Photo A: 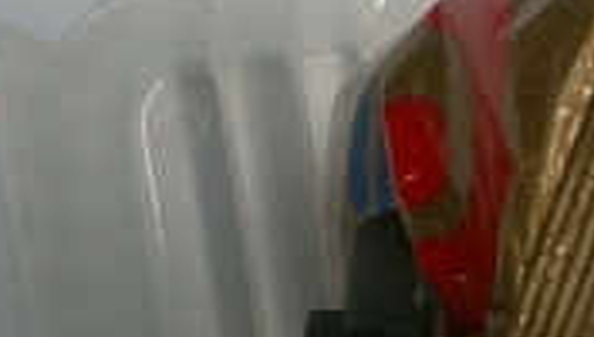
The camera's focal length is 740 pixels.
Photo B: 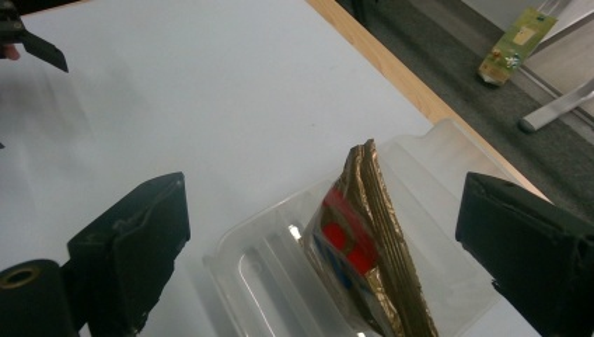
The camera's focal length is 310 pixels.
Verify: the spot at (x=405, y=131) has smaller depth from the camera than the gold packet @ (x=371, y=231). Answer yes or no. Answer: No
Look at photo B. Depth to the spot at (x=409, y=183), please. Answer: It's about 27.8 cm away.
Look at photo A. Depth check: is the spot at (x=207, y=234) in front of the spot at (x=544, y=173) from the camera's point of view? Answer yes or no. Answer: No
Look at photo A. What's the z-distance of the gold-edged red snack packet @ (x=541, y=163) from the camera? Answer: Around 6.6 cm.
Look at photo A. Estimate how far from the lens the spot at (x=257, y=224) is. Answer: Roughly 24.5 cm.
